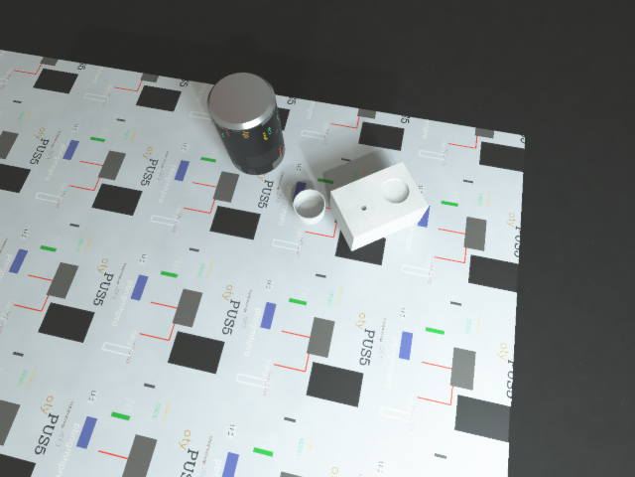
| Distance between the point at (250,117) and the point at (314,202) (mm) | 134 mm |
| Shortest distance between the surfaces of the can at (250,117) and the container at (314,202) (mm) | 57 mm |
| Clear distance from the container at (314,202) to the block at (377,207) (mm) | 6 mm |
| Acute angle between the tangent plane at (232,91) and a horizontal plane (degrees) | 0° |
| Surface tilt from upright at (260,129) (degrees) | 1° |
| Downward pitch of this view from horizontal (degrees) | 72° |
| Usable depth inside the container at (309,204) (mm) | 23 mm |
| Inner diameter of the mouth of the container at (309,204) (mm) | 37 mm |
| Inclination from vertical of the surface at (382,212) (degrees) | 90° |
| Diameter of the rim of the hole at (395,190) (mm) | 31 mm |
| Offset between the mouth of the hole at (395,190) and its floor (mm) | 4 mm |
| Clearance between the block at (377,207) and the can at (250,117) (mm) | 89 mm |
